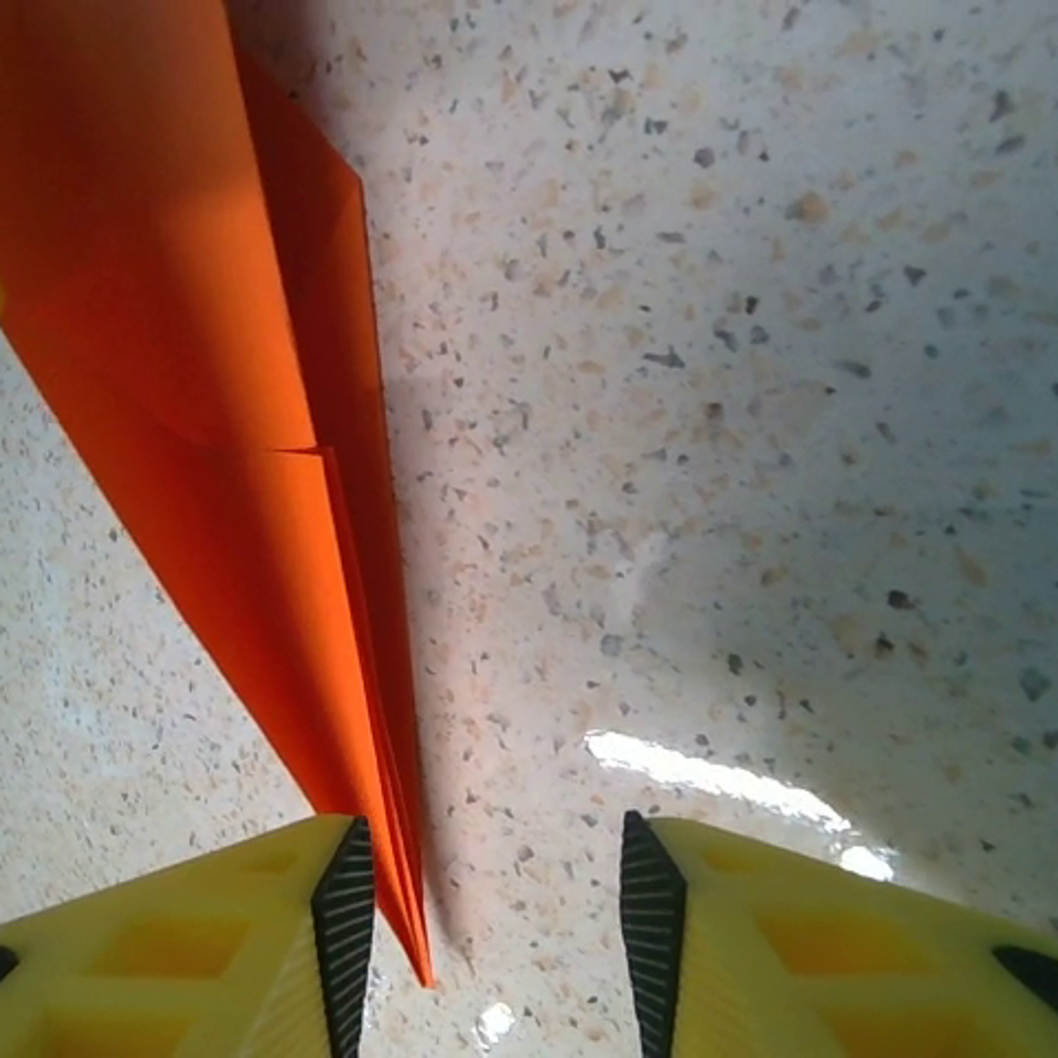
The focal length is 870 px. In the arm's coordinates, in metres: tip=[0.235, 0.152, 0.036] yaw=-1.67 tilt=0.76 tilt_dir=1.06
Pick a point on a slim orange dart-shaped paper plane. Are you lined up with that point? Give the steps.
Slim orange dart-shaped paper plane: pixel (170, 221)
Spot straight below the gripper: (650, 763)
Gap right in the image ≈ -0.079 m
Gap up in the image ≈ 0.077 m
Image right, in the arm's axes = (cos(yaw), sin(yaw)) = (cos(-1.67), sin(-1.67)) = (-0.099, -0.995)
Image up, in the arm's axes = (-sin(yaw), cos(yaw)) = (0.995, -0.099)
Move = gap right × image right + gap up × image up = -0.079 × (-0.099, -0.995) + 0.077 × (0.995, -0.099) = (0.084, 0.071) m
New position = tip + move = (0.235, 0.152) + (0.084, 0.071) = (0.319, 0.223) m
Distance to move = √(0.084² + 0.071²) = 0.110 m
Lined up (within 0.02 m)? 0.110 ≥ 0.02, so no
